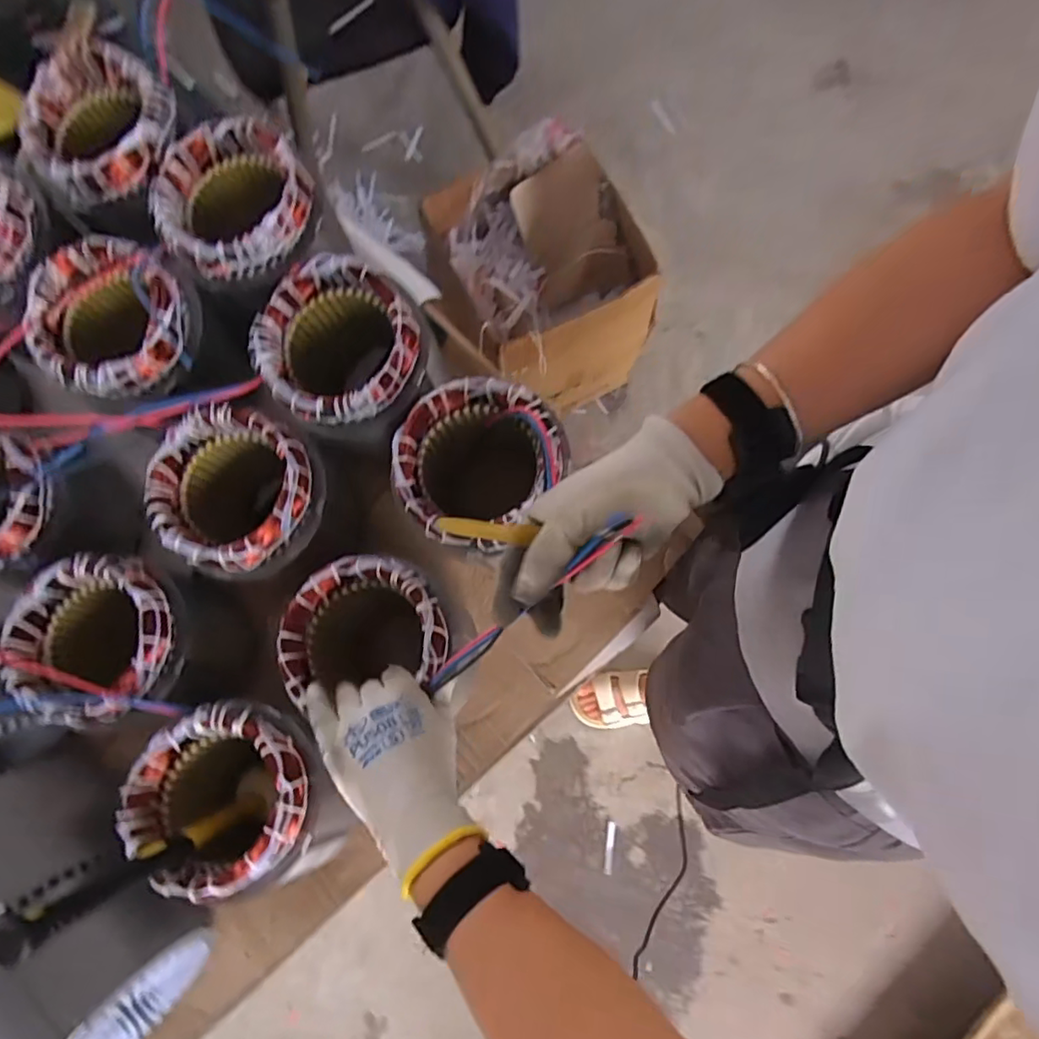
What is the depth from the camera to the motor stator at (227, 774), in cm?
51.7
